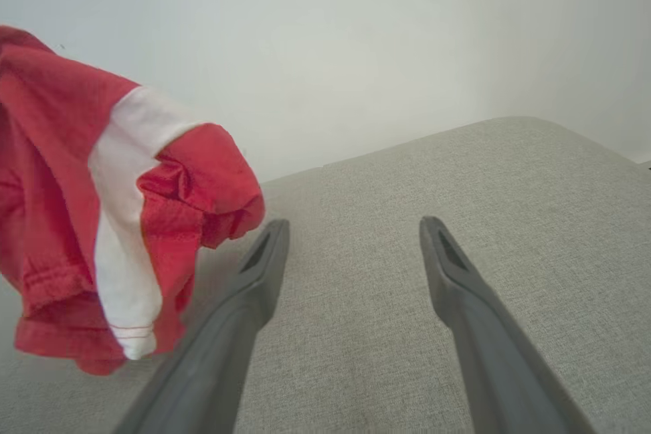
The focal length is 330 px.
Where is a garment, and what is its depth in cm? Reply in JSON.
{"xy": [39, 186], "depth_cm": 18.1}
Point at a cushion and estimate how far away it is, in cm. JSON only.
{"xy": [539, 221], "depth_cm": 27.7}
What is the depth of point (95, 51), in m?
0.482
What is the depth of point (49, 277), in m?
0.178
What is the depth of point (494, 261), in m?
0.251
